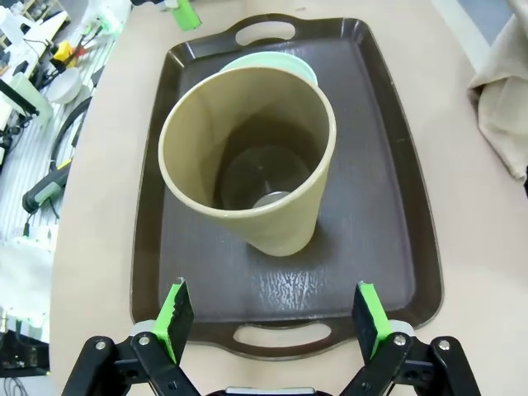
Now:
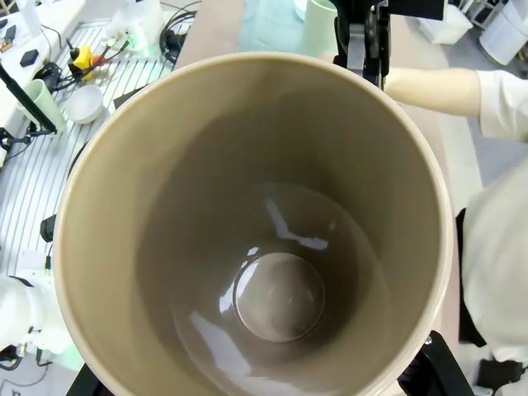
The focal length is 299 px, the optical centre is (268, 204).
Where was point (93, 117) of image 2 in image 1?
[75, 95]
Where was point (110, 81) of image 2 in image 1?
[91, 64]
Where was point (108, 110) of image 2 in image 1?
[88, 87]
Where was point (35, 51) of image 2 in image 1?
[25, 62]
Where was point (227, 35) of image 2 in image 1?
out of view
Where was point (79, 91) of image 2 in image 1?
[60, 77]
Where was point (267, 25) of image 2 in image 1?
out of view
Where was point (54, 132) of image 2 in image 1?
[36, 114]
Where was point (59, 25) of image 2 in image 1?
[46, 38]
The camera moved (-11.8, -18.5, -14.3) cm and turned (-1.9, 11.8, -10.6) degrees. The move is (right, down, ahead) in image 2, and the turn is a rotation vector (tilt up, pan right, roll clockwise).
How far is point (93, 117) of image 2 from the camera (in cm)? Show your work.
Match in image 1: (75, 95)
Lens distortion: too large to triangulate
Estimated depth ≈ 64.4 cm
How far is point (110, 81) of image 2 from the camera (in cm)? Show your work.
Match in image 1: (91, 64)
Lens distortion: too large to triangulate
Estimated depth ≈ 71.7 cm
